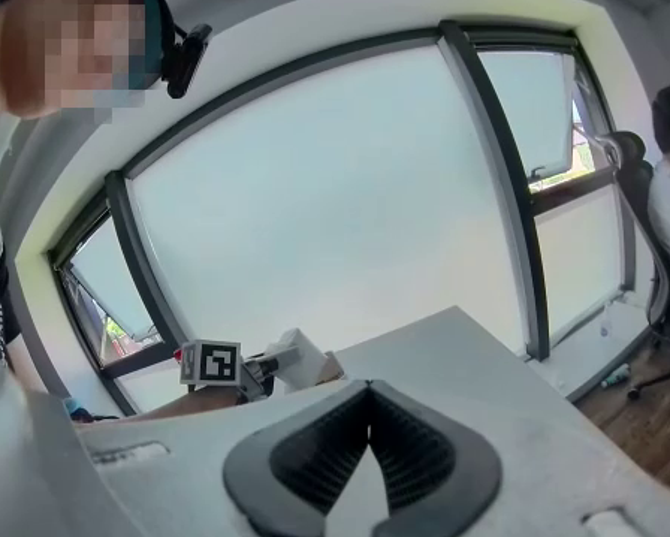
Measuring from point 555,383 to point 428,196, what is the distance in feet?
3.518

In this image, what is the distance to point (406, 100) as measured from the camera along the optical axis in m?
0.767

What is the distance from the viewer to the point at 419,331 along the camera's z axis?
0.546 m

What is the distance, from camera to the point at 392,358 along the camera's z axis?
19.36 inches

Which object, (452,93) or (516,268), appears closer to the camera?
(452,93)

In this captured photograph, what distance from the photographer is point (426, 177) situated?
2.690 feet

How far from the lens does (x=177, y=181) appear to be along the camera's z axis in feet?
2.987

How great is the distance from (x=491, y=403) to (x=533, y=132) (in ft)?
4.473

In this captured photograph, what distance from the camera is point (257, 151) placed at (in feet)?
2.818

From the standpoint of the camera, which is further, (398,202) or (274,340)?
(274,340)

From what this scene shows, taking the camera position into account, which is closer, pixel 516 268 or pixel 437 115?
pixel 437 115

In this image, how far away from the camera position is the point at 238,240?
3.064 ft

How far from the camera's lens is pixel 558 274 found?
83.5 centimetres

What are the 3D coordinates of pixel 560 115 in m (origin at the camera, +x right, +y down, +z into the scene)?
(1.275, -0.917, 0.773)

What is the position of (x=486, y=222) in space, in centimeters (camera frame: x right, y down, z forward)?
(64.8, -20.4, 82.8)

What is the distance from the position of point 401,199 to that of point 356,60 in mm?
628

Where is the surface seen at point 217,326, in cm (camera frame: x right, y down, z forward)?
(-56.3, 27.4, 102.5)

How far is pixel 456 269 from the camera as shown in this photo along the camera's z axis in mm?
881

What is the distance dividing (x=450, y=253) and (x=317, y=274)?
1.863 feet

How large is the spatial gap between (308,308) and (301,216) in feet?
1.272

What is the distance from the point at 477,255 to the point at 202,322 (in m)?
1.312
